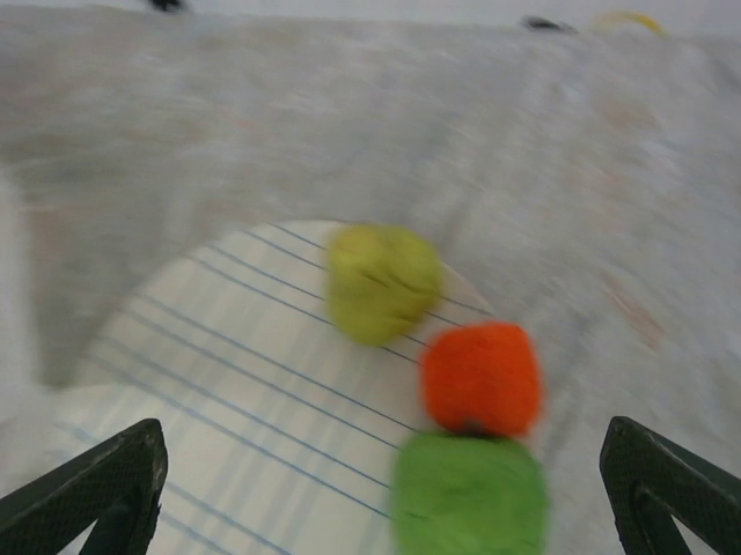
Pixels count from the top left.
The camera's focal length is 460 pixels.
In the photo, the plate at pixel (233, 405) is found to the left of the gripper.
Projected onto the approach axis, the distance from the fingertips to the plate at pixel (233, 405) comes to 124 millimetres.
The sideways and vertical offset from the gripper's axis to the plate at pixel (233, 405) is 82 millimetres to the left and 101 millimetres down.
